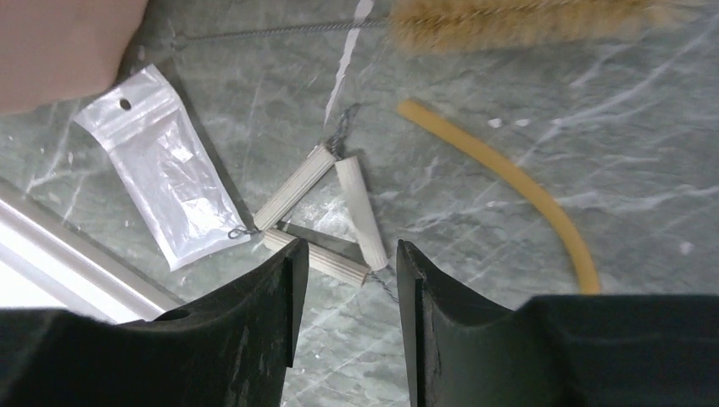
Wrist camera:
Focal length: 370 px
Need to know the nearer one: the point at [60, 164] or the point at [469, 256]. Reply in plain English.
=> The point at [469, 256] is closer to the camera.
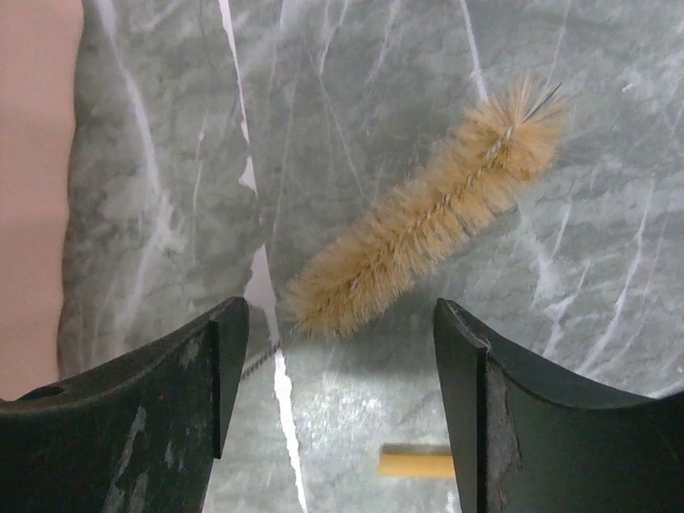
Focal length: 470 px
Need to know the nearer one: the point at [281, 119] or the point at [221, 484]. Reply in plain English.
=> The point at [281, 119] is closer to the camera.
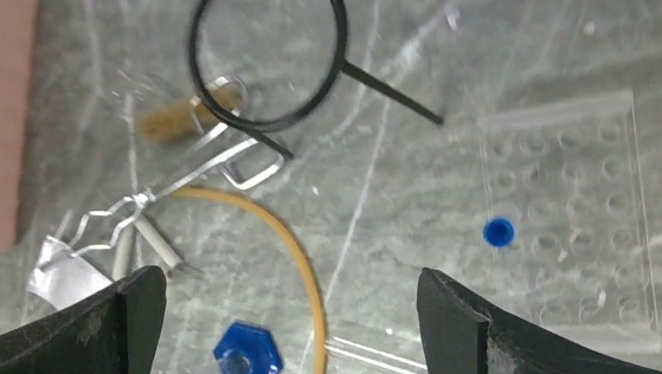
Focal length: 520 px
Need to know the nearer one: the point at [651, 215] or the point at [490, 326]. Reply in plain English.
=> The point at [490, 326] is closer to the camera.
